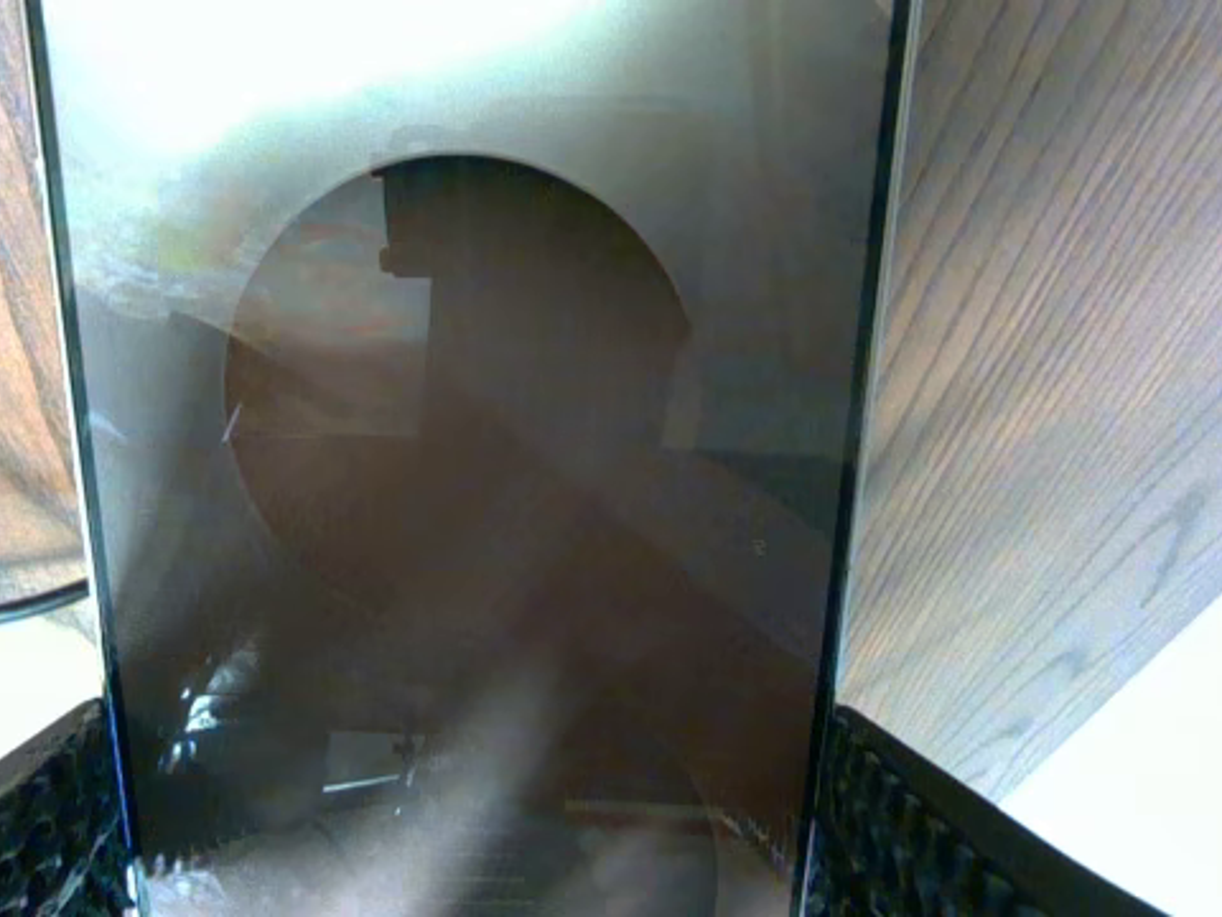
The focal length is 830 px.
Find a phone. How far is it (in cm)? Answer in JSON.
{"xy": [469, 238], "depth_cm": 7.3}
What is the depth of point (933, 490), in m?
0.303
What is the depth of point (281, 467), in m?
0.079
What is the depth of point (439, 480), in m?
0.080
